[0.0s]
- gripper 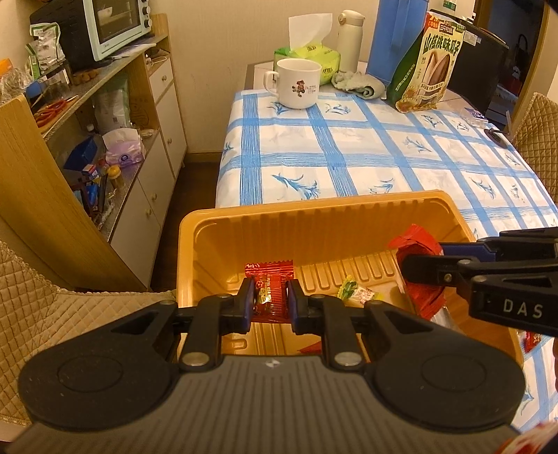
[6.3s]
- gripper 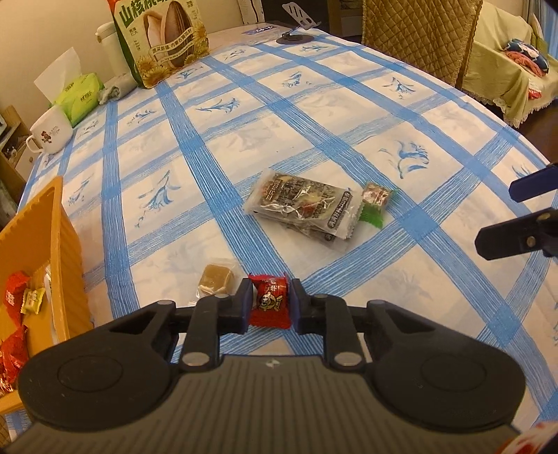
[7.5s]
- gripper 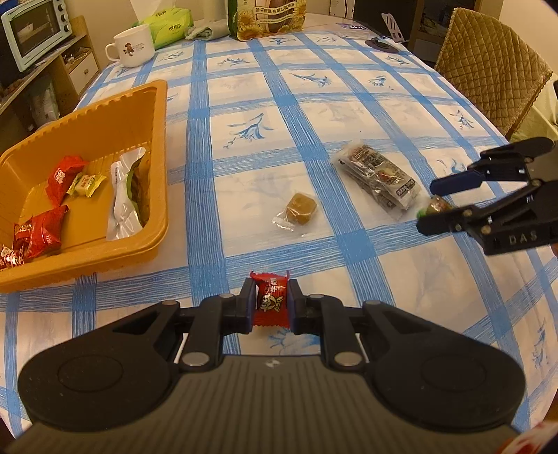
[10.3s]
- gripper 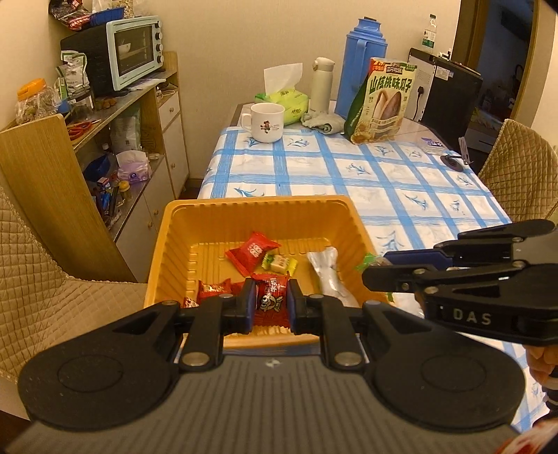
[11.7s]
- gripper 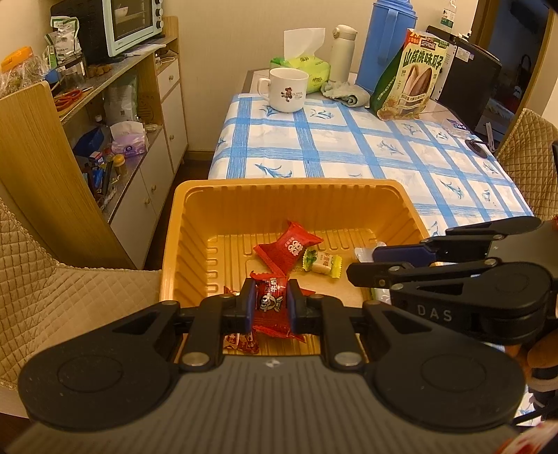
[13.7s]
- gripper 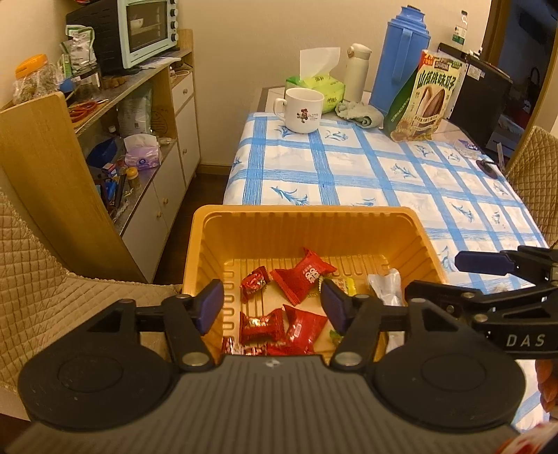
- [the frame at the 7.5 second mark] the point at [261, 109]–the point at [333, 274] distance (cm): 22.7
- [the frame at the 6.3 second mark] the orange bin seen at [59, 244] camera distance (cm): 15.1
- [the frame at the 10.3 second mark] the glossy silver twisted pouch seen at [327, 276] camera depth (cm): 33.2
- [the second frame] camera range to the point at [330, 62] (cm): 38.5
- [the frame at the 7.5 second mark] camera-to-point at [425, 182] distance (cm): 24.4
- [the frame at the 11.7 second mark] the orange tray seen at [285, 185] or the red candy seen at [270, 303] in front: red candy
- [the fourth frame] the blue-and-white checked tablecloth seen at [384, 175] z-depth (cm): 56.6
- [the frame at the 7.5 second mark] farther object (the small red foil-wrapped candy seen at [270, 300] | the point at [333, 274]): point at [333, 274]
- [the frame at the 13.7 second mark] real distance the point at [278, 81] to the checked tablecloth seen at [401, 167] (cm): 91.9
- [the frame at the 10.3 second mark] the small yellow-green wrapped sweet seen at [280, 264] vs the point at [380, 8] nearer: small yellow-green wrapped sweet seen at [280, 264]
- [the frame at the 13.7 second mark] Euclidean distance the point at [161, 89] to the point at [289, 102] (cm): 69.8
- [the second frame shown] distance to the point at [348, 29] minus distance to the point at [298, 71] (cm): 206.3
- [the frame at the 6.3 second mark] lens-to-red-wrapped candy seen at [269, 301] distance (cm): 14.3
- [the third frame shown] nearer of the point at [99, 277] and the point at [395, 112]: point at [99, 277]
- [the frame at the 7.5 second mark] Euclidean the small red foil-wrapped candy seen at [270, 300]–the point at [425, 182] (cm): 21.3
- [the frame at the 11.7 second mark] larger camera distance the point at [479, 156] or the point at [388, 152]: point at [479, 156]
